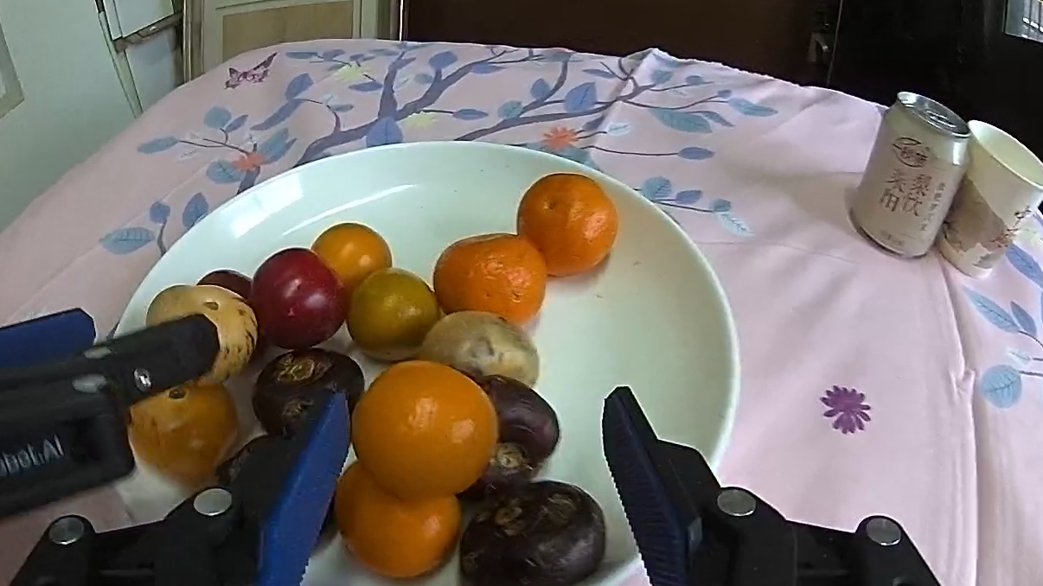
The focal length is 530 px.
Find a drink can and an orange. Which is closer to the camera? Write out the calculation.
Drink can: at (905, 194), depth ≈ 23.7 cm
Orange: at (424, 429), depth ≈ 12.3 cm
Depths: 12.3 < 23.7
Closer: orange
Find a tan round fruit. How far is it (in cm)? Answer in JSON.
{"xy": [237, 328], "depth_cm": 16.8}
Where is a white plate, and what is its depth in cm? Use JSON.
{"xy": [649, 323], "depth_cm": 21.8}
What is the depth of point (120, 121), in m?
1.119
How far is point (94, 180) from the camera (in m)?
0.355
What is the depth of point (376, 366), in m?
0.209
